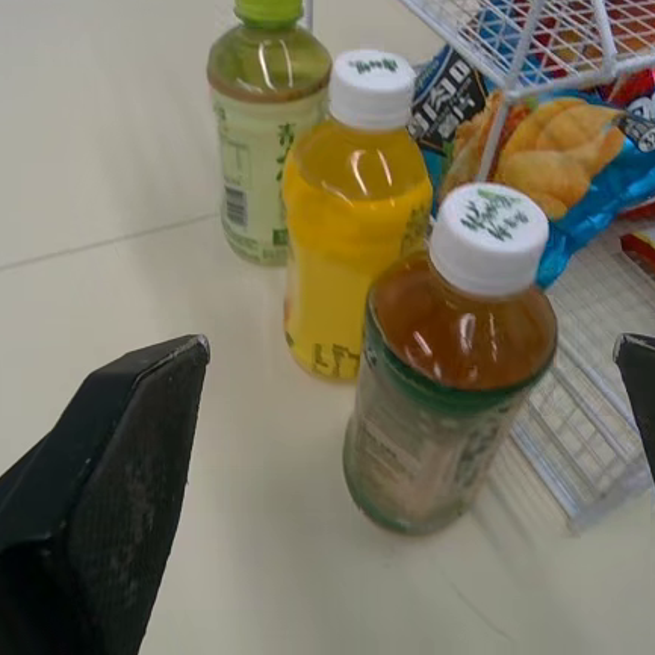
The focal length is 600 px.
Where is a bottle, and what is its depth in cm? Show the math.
Pixel: (459, 344)
Edges: (366, 311), (523, 400)
Apparent span = sqrt((523 - 366)^2 + (400 - 311)^2) = 180 px
Real span ≈ 5.6 cm
Distance from the camera = focal length * real span / apparent span = 600 * 5.6 / 180 = 18.7 cm
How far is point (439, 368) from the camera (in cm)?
17.6
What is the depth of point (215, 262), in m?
0.350
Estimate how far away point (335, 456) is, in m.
0.275
